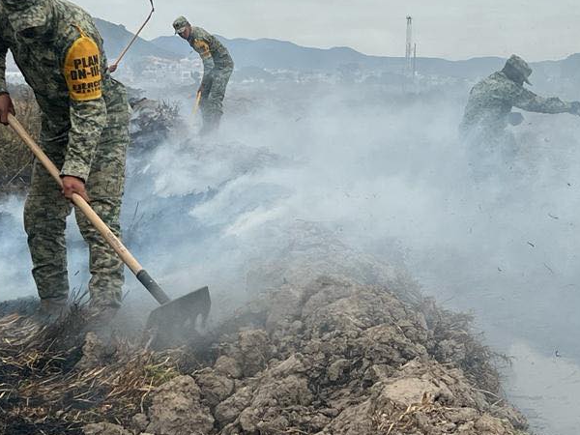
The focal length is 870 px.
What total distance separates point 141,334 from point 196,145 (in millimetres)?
7310

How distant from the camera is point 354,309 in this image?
5.00m

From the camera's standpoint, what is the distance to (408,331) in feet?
16.0

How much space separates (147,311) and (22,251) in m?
1.86

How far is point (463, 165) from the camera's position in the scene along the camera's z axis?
38.9ft

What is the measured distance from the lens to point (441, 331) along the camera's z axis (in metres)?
5.59

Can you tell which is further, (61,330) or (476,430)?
(61,330)

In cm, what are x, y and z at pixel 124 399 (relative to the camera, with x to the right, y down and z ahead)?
(-74, 81, 391)

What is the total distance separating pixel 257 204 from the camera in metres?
8.68

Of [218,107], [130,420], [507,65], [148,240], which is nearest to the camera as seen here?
[130,420]

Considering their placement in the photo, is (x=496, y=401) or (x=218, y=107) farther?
(x=218, y=107)

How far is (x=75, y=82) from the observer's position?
184 inches

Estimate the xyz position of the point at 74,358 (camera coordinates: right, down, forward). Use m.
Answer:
(-1.07, 0.69, 4.34)

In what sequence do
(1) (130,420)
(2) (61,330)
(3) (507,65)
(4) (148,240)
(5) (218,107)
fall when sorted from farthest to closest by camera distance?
1. (5) (218,107)
2. (3) (507,65)
3. (4) (148,240)
4. (2) (61,330)
5. (1) (130,420)

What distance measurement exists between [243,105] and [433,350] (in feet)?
65.9

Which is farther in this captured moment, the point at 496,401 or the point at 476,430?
the point at 496,401

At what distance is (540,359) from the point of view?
6540mm

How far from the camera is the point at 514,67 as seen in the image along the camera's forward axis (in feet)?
32.8

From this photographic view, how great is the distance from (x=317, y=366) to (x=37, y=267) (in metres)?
1.93

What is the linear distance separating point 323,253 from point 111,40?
39.4m

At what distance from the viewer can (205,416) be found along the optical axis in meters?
3.80

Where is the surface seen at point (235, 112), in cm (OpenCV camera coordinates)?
(-135, -258, 2119)

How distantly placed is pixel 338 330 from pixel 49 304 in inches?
69.7
